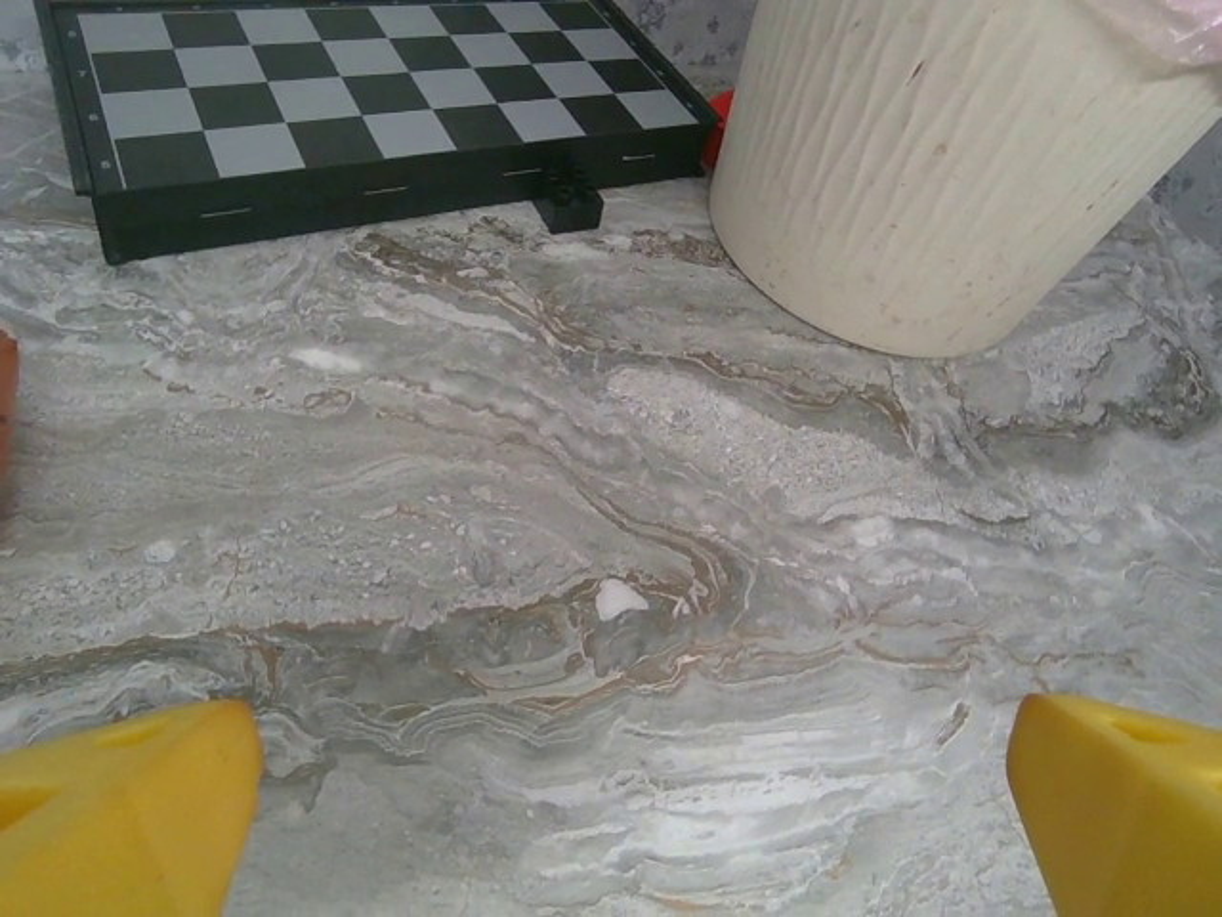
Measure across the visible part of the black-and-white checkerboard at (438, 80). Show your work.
Actual size ≈ 31.8 cm
Edges: (98, 101), (649, 68)
Apparent size = sqrt((649 - 98)^2 + (101 - 68)^2) = 552 px
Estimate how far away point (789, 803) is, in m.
0.28
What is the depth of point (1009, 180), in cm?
33.4
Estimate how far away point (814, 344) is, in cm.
43.0
